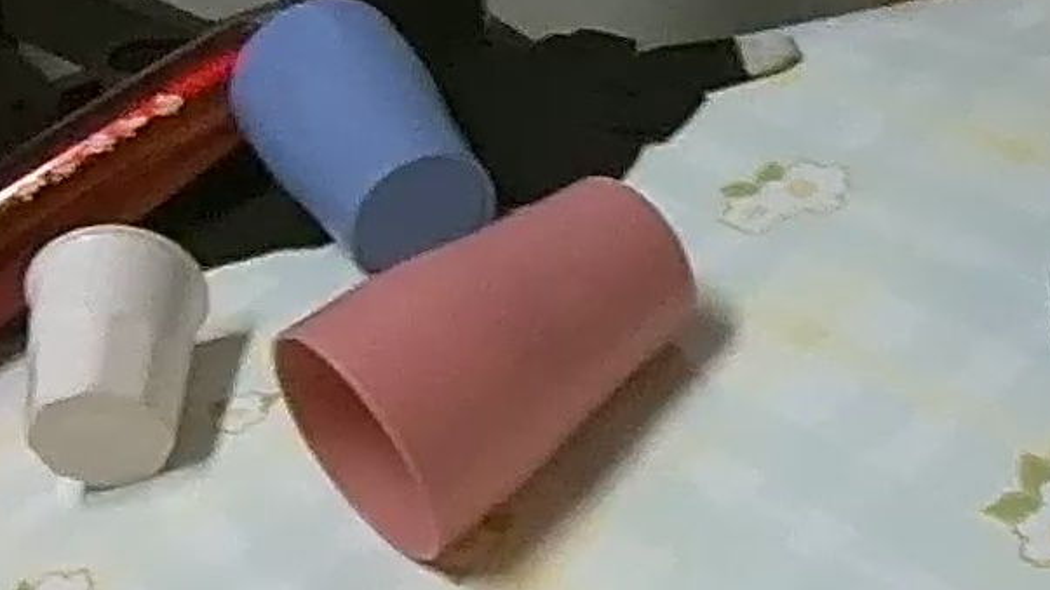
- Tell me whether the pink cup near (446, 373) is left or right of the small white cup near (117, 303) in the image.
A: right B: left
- A
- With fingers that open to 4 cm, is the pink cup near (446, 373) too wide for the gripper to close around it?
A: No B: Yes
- B
